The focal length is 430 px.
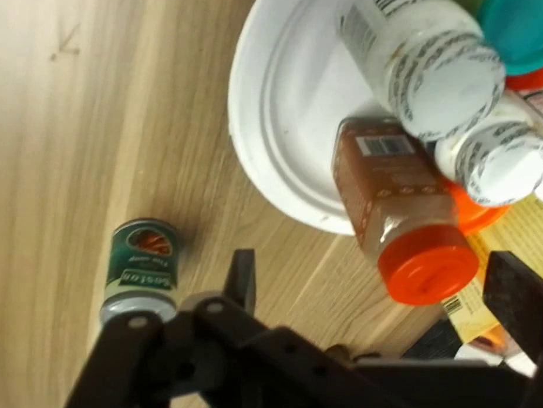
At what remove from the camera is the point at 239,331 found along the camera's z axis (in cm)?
10.3

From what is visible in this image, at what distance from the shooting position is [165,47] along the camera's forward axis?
0.214 metres

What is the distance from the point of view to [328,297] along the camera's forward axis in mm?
387

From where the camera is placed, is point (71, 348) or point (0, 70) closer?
point (0, 70)

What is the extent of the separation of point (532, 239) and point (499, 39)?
178 mm

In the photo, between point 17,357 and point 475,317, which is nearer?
point 475,317

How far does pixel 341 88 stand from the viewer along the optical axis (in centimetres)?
24.0

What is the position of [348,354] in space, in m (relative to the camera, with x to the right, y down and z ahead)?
(0.082, 0.160, 0.455)

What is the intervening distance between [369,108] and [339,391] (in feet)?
0.662

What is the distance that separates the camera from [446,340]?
451 mm

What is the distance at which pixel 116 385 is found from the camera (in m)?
0.088

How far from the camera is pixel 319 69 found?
0.230m

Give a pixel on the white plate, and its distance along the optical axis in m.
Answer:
(294,117), 0.248 m

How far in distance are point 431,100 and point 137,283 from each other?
0.186 m

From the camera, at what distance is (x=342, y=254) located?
0.346m

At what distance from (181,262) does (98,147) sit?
0.113 m

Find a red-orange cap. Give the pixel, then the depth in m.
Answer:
(429, 264), 0.187 m

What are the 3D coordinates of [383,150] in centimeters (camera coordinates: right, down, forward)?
(6.1, -2.9, 23.0)

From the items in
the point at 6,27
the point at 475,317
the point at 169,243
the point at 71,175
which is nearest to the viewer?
the point at 6,27
